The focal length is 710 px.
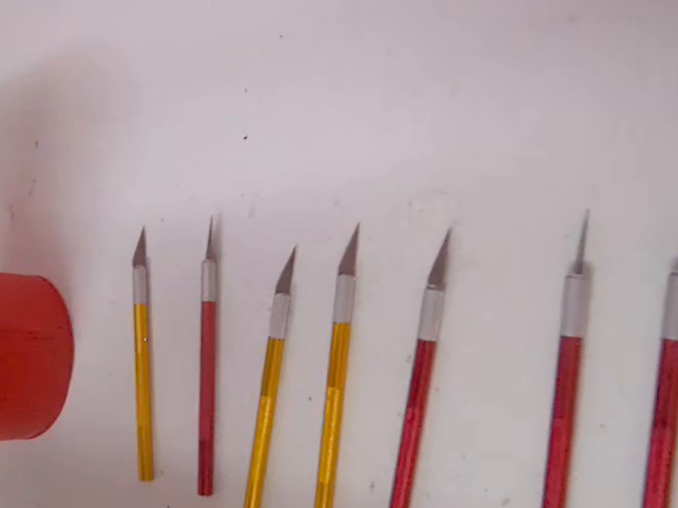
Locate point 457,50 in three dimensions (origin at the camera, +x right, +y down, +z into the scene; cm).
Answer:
(4.7, -8.2, 32.2)

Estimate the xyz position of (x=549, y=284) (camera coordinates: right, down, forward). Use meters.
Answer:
(0.077, 0.011, 0.290)

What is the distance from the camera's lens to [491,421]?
11.59 inches

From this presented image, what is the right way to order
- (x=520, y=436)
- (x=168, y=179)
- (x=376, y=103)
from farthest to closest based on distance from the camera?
(x=168, y=179), (x=376, y=103), (x=520, y=436)

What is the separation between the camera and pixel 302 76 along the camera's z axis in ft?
1.199

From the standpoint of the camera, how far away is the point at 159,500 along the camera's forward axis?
0.384 meters

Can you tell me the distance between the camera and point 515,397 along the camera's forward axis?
291 mm

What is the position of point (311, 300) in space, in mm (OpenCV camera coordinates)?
(-17, 21, 347)

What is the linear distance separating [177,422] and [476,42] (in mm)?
234

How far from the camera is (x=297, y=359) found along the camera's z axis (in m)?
0.346

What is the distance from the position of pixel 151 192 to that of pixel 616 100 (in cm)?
25.1

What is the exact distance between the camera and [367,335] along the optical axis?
1.076 feet

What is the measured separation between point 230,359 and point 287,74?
14.2 centimetres

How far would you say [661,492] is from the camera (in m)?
0.259

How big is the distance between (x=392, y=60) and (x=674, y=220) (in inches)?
5.26

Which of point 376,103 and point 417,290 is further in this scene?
point 376,103

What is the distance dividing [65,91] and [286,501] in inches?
12.03

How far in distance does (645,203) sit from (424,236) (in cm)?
8.4

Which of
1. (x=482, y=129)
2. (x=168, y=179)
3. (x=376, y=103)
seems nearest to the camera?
(x=482, y=129)

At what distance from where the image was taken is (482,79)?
315 millimetres

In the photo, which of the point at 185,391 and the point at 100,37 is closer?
the point at 185,391

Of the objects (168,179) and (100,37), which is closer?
(168,179)

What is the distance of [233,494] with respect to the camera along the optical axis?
35.6 centimetres
